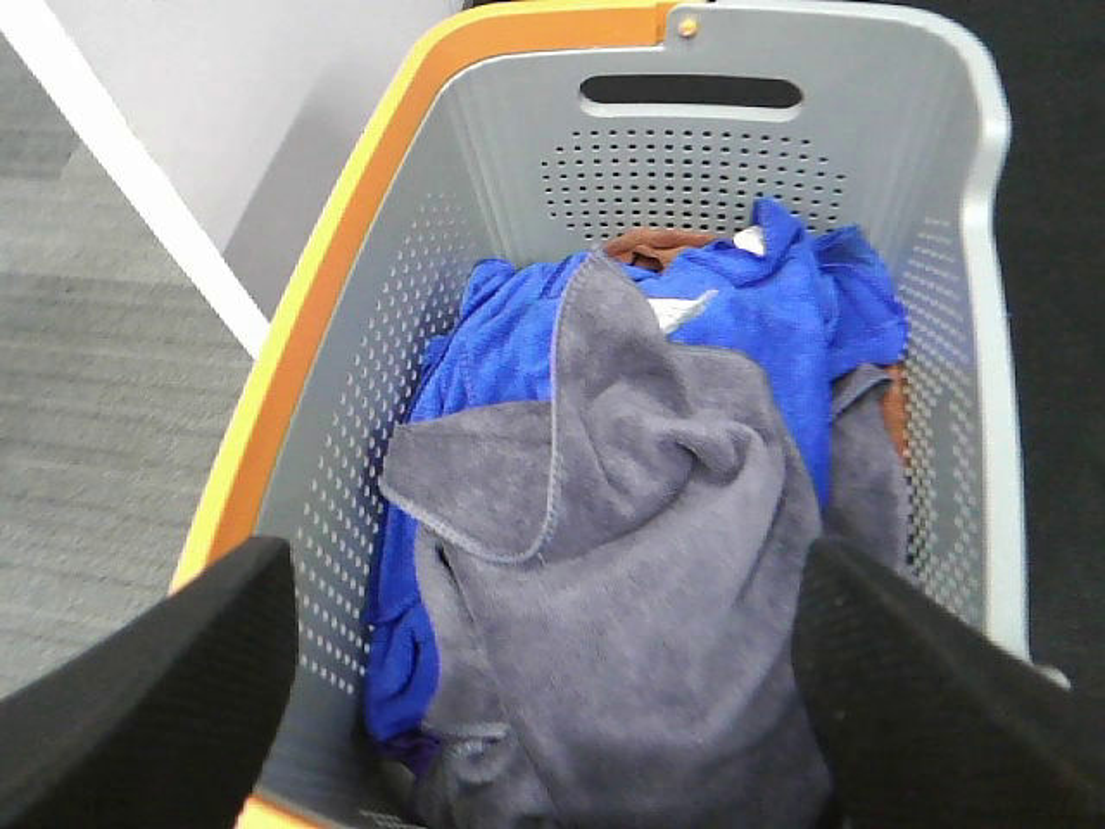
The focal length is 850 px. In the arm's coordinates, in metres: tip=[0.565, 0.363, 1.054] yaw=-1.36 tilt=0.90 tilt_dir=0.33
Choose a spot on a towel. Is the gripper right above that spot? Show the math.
Towel: pixel (639, 572)
Spot straight below the gripper: (627, 767)
Error right in the image ≈ 0.009 m
Error up in the image ≈ 0.070 m
Image right, in the arm's axes = (cos(yaw), sin(yaw)) = (cos(-1.36), sin(-1.36)) = (0.209, -0.978)
Image up, in the arm's axes = (-sin(yaw), cos(yaw)) = (0.978, 0.209)
Move = error right × image right + error up × image up = 0.009 × (0.209, -0.978) + 0.070 × (0.978, 0.209) = (0.070, 0.006) m
New position = tip + move = (0.565, 0.363) + (0.070, 0.006) = (0.635, 0.369) m
Distance to move = √(0.070² + 0.006²) = 0.070 m
Lined up (within 0.02 m)? 0.070 ≥ 0.02, so no
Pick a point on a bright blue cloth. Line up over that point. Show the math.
Bright blue cloth: pixel (760, 311)
Spot straight below the gripper: (627, 767)
Error right in the image ≈ 0.079 m
Error up in the image ≈ 0.226 m
Image right, in the arm's axes = (cos(yaw), sin(yaw)) = (cos(-1.36), sin(-1.36)) = (0.209, -0.978)
Image up, in the arm's axes = (-sin(yaw), cos(yaw)) = (0.978, 0.209)
Move = error right × image right + error up × image up = 0.079 × (0.209, -0.978) + 0.226 × (0.978, 0.209) = (0.238, -0.030) m
New position = tip + move = (0.565, 0.363) + (0.238, -0.030) = (0.803, 0.333) m
Distance to move = √(0.238² + (-0.030)²) = 0.240 m
Lined up to begin with (within 0.02 m)? 0.240 ≥ 0.02, so no
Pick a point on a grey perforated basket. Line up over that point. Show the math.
Grey perforated basket: pixel (691, 156)
Spot straight below the gripper: (627, 767)
Error right in the image ≈ 0.049 m
Error up in the image ≈ 0.313 m
Image right, in the arm's axes = (cos(yaw), sin(yaw)) = (cos(-1.36), sin(-1.36)) = (0.209, -0.978)
Image up, in the arm's axes = (-sin(yaw), cos(yaw)) = (0.978, 0.209)
Move = error right × image right + error up × image up = 0.049 × (0.209, -0.978) + 0.313 × (0.978, 0.209) = (0.316, 0.017) m
New position = tip + move = (0.565, 0.363) + (0.316, 0.017) = (0.881, 0.380) m
Distance to move = √(0.316² + 0.017²) = 0.316 m
Lined up to begin with (within 0.02 m)? 0.316 ≥ 0.02, so no
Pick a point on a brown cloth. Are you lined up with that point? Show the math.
Brown cloth: pixel (648, 247)
Spot straight below the gripper: (627, 767)
Error right in the image ≈ 0.023 m
Error up in the image ≈ 0.295 m
Image right, in the arm's axes = (cos(yaw), sin(yaw)) = (cos(-1.36), sin(-1.36)) = (0.209, -0.978)
Image up, in the arm's axes = (-sin(yaw), cos(yaw)) = (0.978, 0.209)
Move = error right × image right + error up × image up = 0.023 × (0.209, -0.978) + 0.295 × (0.978, 0.209) = (0.293, 0.039) m
New position = tip + move = (0.565, 0.363) + (0.293, 0.039) = (0.858, 0.402) m
Distance to move = √(0.293² + 0.039²) = 0.296 m
Lined up (within 0.02 m)? 0.296 ≥ 0.02, so no
